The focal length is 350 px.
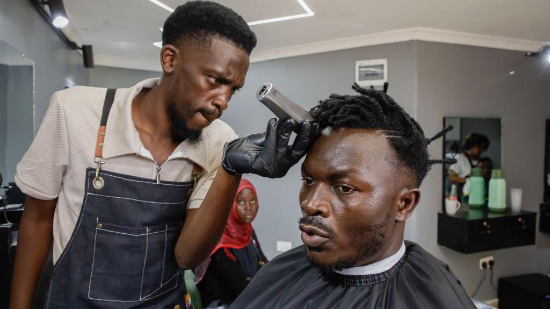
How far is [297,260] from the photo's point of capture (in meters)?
1.14

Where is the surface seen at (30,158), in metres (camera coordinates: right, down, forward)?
(-0.73, 0.01, 1.04)

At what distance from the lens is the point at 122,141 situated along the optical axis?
1075 mm

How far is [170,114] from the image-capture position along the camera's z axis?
1099 mm

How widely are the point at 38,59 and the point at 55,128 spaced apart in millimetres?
2072

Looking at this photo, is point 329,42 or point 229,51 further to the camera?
point 329,42

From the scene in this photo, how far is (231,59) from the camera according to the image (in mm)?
1021

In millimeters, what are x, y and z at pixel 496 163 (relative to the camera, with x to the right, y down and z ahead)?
(2198, 91, 3477)

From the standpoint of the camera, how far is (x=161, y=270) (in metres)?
1.15

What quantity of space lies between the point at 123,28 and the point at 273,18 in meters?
1.54

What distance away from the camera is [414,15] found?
9.43 ft

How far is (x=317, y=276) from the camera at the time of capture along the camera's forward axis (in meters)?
1.04

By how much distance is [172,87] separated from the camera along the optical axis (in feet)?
3.52

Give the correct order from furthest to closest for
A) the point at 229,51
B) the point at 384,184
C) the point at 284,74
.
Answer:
the point at 284,74 > the point at 229,51 > the point at 384,184

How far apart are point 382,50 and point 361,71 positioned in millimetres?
273

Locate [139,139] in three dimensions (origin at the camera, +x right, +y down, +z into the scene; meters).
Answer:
(-0.43, -0.05, 1.11)

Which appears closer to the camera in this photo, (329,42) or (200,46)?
(200,46)

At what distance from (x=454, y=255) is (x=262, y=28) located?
2871 millimetres

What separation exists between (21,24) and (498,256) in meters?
4.54

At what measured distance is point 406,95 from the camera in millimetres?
3264

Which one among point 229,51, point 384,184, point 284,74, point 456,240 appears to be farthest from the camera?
point 284,74

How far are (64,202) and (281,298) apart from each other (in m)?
0.72
